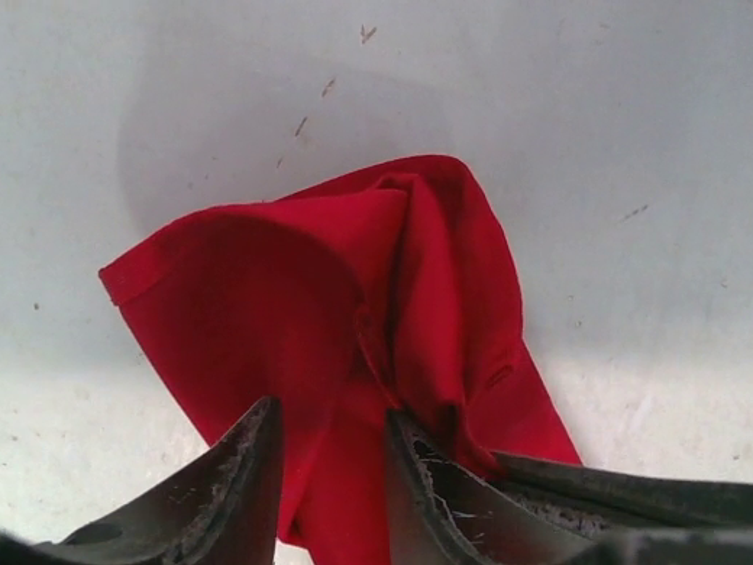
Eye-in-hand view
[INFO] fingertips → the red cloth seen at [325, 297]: 3.0 cm.
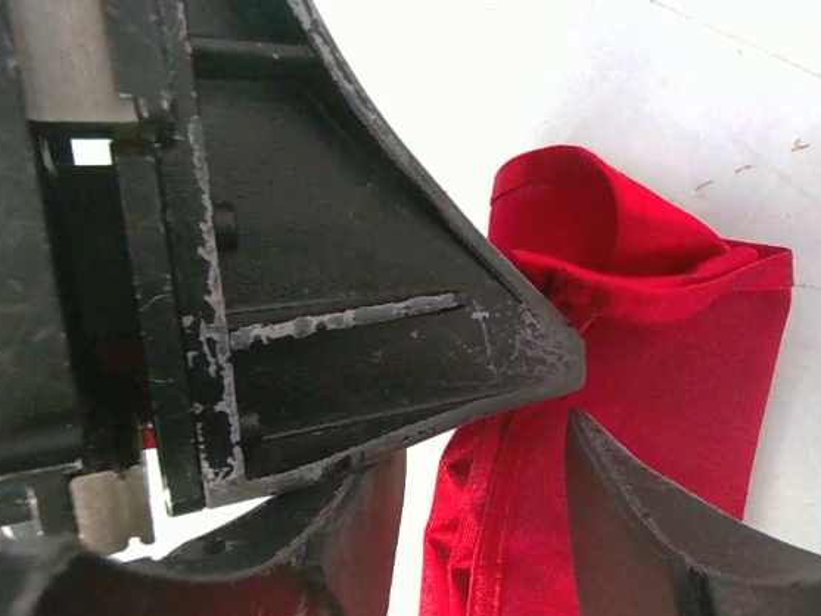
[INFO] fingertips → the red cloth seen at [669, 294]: 5.4 cm.
